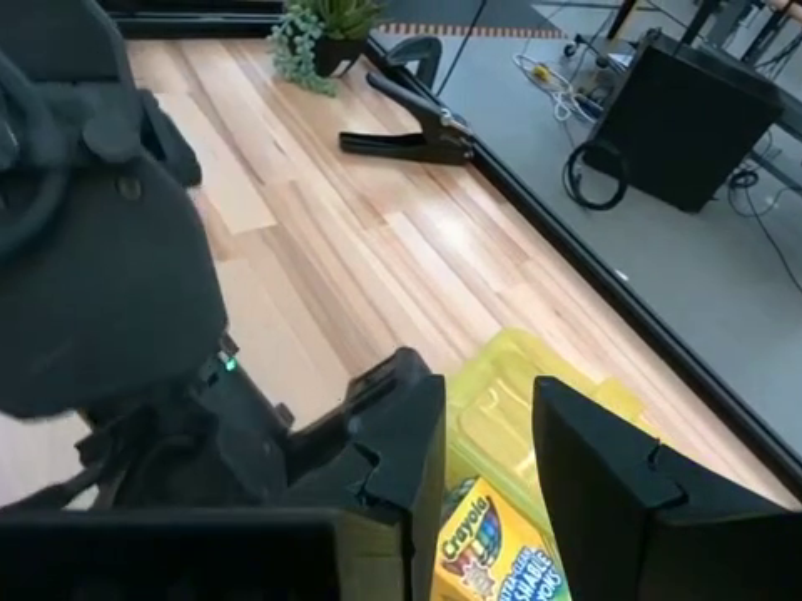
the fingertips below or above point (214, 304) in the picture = below
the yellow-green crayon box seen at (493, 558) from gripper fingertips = 0.231m
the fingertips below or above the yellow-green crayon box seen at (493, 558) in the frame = above
